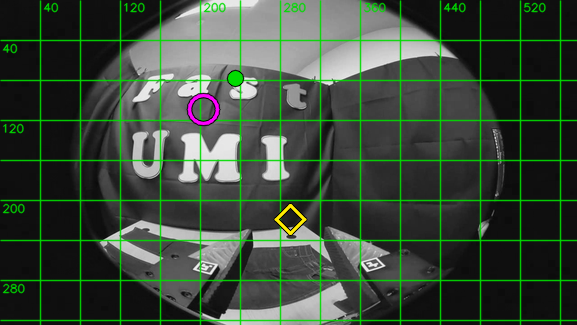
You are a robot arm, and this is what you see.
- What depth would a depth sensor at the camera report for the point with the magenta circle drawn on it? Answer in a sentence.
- The distance from the camera to the point with the magenta circle drawn on it is 75.2 centimetres.
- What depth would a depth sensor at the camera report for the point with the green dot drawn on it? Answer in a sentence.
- Judging by eye, the point with the green dot drawn on it is 88.3 centimetres from the camera.
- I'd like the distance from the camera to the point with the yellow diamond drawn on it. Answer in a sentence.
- The camera's distance to the point with the yellow diamond drawn on it comes out to 87.8 centimetres.
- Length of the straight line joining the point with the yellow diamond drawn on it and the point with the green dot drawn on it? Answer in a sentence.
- The point with the yellow diamond drawn on it and the point with the green dot drawn on it sit about 125.7 centimetres from each other.
